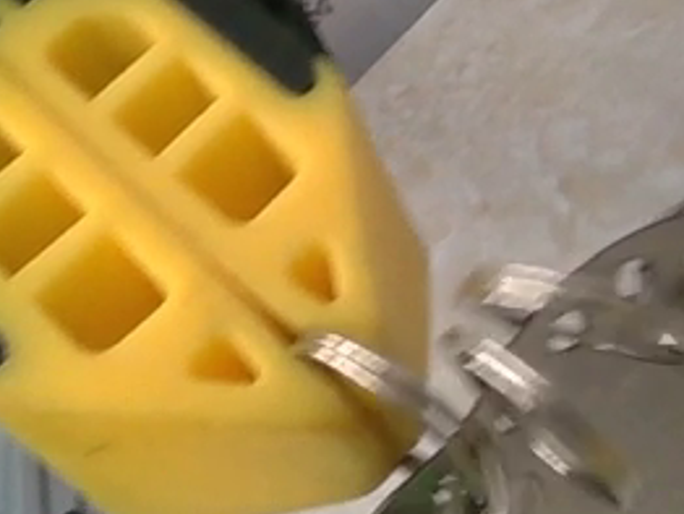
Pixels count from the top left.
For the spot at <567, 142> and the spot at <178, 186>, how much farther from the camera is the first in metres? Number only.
0.40
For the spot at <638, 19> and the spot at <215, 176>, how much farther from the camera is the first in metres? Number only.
0.42
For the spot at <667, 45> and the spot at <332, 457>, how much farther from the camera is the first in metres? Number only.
0.40
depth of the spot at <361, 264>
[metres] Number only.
0.10
